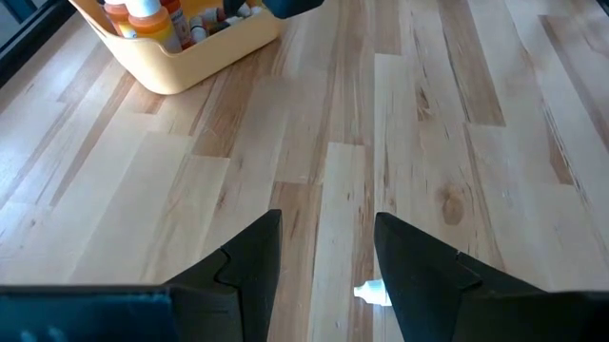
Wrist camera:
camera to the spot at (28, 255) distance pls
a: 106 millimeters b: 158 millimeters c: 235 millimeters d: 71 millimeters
c
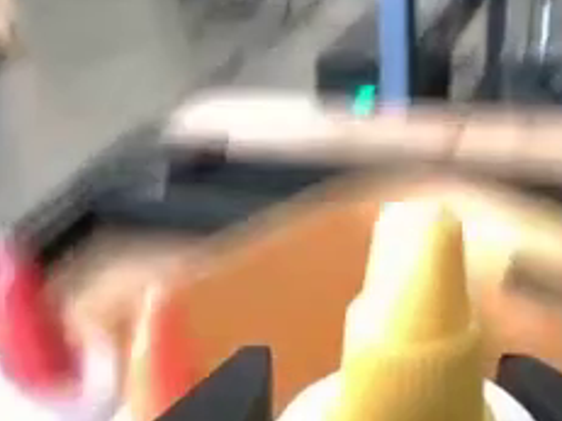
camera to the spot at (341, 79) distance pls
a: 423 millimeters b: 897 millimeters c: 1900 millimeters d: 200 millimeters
c
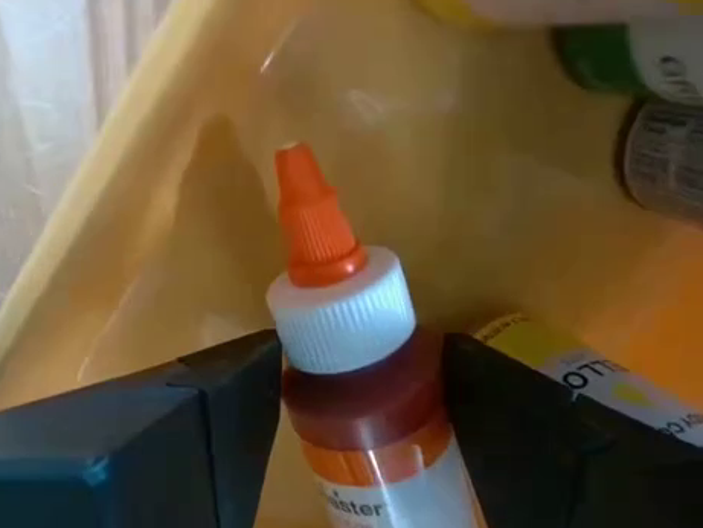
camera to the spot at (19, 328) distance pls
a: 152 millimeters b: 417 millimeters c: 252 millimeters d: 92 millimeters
d
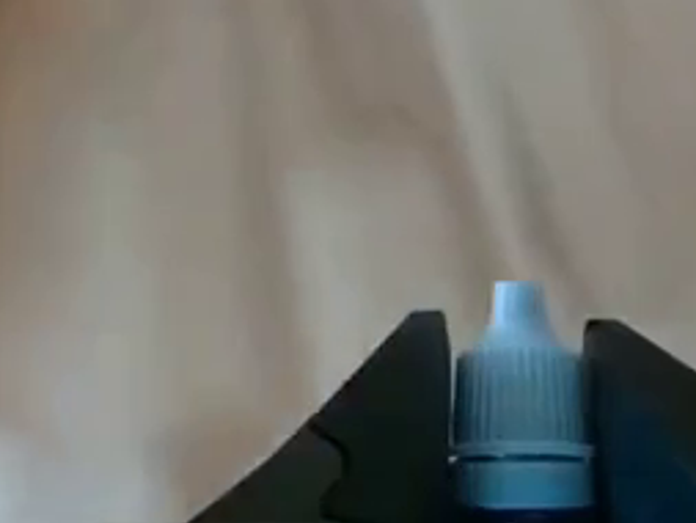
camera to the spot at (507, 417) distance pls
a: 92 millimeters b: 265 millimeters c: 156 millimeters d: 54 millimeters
a
